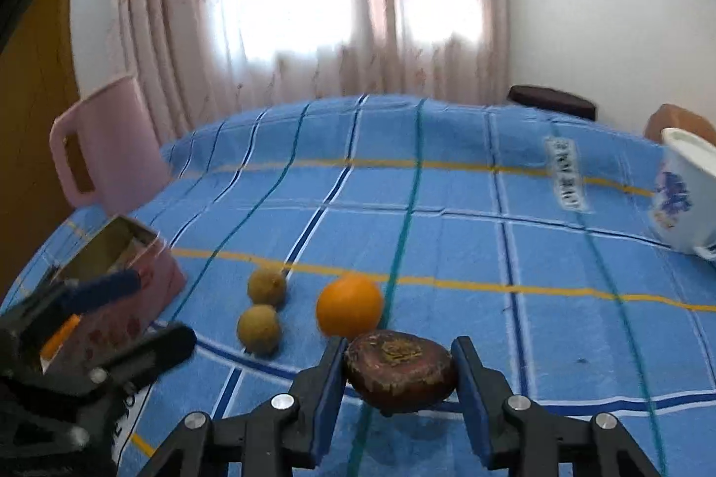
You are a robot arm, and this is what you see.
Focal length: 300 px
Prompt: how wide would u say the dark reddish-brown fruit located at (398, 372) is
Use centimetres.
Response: 4

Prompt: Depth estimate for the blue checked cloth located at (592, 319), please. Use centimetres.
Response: 15

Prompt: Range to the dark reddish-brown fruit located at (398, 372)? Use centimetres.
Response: 10

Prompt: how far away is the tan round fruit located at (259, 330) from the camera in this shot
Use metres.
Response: 0.15

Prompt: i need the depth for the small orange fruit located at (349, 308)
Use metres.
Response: 0.15

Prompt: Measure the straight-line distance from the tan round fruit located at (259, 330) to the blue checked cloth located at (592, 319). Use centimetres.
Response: 19

